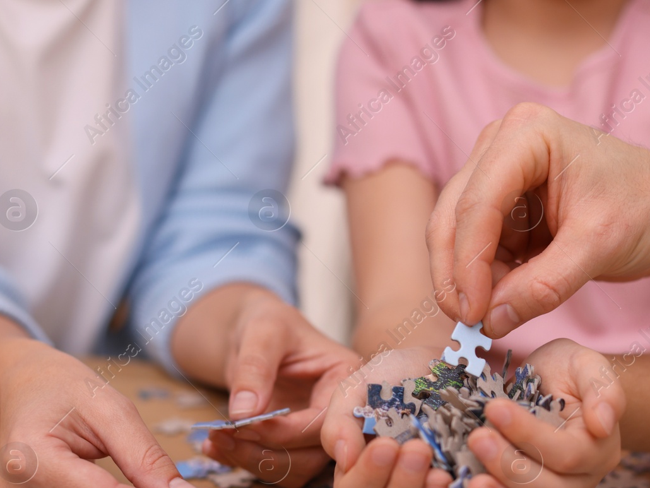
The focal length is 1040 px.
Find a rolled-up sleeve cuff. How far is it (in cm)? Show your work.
Location: (201, 283)
Edges: (132, 327), (296, 240)
Size in the image = √((296 - 132)² + (327 - 240)²) = 186 px
Physical size ≈ 9.5 cm
Depth = focal length × physical size / size in the image = 1040 × 9.5 / 186 = 53.1 cm
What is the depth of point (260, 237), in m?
0.566
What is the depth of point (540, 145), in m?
0.324
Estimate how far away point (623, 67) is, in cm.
51.1
